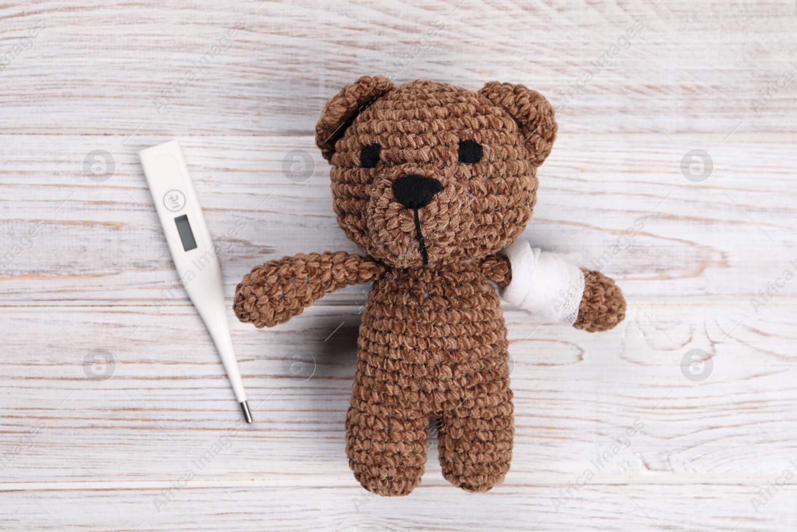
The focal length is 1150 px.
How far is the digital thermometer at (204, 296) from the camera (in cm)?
49.5
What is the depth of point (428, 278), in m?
0.451
